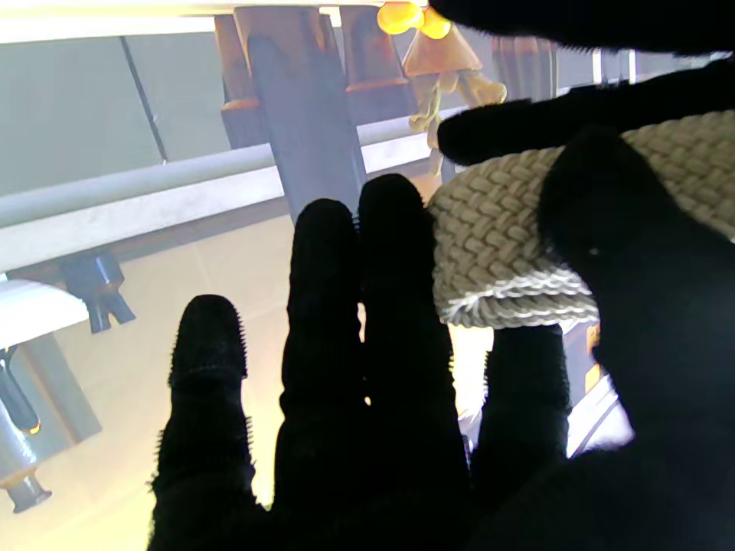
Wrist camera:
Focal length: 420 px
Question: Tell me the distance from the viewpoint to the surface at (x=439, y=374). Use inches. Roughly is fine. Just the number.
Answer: 4

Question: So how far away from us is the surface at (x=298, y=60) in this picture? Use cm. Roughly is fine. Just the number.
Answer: 36

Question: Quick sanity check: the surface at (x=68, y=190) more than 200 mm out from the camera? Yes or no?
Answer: yes

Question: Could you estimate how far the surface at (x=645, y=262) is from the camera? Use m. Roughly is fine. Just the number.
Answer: 0.06

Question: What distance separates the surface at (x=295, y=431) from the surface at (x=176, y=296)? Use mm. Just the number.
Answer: 286

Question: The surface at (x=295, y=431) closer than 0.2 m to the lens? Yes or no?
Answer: yes

